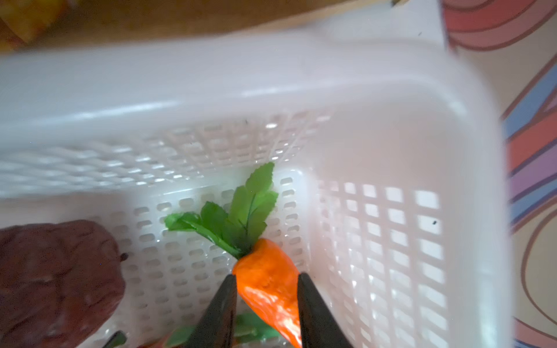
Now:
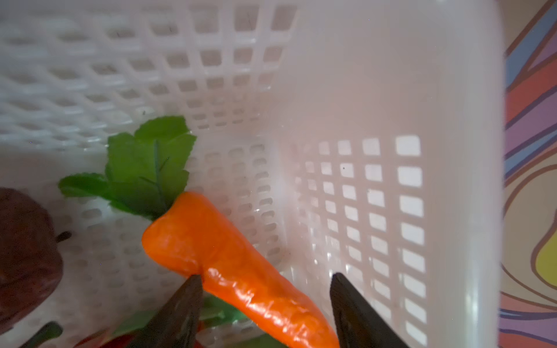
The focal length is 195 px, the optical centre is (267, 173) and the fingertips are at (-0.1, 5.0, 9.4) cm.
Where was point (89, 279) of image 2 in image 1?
[140, 294]
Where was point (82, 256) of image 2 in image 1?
[137, 273]
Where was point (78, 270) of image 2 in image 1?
[133, 286]
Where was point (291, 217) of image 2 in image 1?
[317, 244]
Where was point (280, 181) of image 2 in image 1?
[307, 211]
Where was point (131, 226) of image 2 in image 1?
[178, 249]
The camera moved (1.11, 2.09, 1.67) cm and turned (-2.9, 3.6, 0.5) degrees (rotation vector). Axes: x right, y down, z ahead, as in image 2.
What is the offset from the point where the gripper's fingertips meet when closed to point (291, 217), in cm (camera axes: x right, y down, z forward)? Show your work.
In image 1: (317, 244)
Lens distortion: small, but non-square pixels can throw off triangulation
Depth ≈ 15.9 cm
Right of the camera ≈ 2.0 cm
Down from the camera ≈ 3.4 cm
From the fingertips = (right, down, depth) - fingertips = (2.0, 3.4, 15.9) - (-0.1, 5.0, 9.4) = (2.1, -1.6, 6.5) cm
Between the fingers? no
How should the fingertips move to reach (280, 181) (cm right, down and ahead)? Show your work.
In image 1: (307, 211)
Lens distortion: small, but non-square pixels can throw off triangulation
Depth ≈ 15.7 cm
Right of the camera = (x - centre x) * depth / focal length = (280 - 267) * 15.7 / 195 = 1.0 cm
Down from the camera = (y - centre y) * depth / focal length = (181 - 173) * 15.7 / 195 = 0.6 cm
From the fingertips = (right, down, depth) - fingertips = (1.0, 0.6, 15.7) - (-0.1, 5.0, 9.4) = (1.1, -4.4, 6.3) cm
Between the fingers? no
